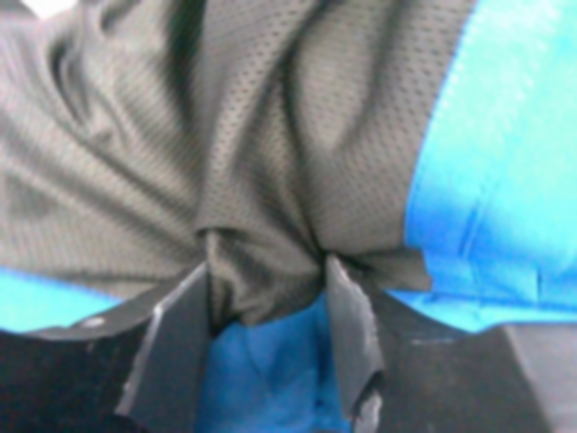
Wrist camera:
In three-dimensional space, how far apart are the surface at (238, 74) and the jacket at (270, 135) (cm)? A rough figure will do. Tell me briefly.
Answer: Looks like 2 cm.
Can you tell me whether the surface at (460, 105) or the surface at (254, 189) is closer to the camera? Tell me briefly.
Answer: The surface at (460, 105).
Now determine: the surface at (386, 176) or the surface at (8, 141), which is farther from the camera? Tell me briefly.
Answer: The surface at (8, 141) is further away.
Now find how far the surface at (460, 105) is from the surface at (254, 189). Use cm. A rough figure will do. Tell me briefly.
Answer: It comes to 7 cm.
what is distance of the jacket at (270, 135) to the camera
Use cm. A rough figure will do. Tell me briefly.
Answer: 13 cm, roughly.
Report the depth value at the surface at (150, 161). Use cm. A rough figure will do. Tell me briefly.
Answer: About 15 cm.
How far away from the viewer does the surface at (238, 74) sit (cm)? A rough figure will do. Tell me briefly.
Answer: It's roughly 12 cm from the lens.
